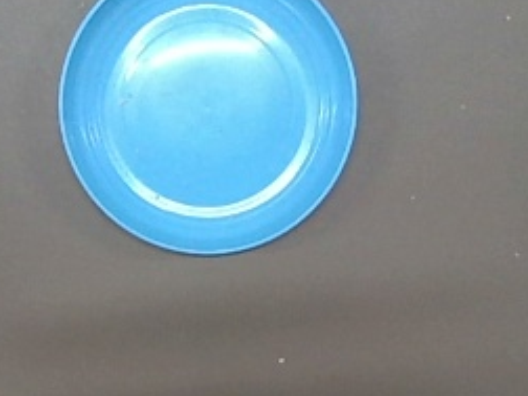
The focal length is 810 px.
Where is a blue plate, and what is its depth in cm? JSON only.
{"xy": [206, 82], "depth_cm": 55.6}
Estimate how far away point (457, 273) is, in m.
0.585
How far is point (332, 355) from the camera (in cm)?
59.5
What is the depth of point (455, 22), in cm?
55.8
